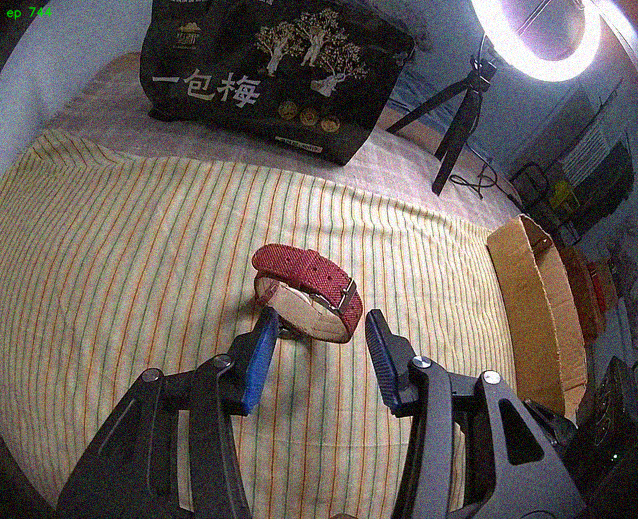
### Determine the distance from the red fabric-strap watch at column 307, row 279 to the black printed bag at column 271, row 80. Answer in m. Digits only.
0.175

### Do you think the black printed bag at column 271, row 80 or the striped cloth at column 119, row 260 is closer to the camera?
striped cloth

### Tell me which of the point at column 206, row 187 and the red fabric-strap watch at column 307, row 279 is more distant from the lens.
point at column 206, row 187

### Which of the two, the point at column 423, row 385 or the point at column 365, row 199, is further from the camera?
point at column 365, row 199

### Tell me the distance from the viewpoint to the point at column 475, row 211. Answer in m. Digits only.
0.318

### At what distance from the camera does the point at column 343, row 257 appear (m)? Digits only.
0.181

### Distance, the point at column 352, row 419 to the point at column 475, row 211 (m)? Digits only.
0.334

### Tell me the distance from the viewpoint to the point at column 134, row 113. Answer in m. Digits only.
0.180

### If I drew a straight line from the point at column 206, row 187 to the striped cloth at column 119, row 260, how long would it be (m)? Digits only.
0.083

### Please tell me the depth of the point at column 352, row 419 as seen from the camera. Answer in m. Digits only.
0.125

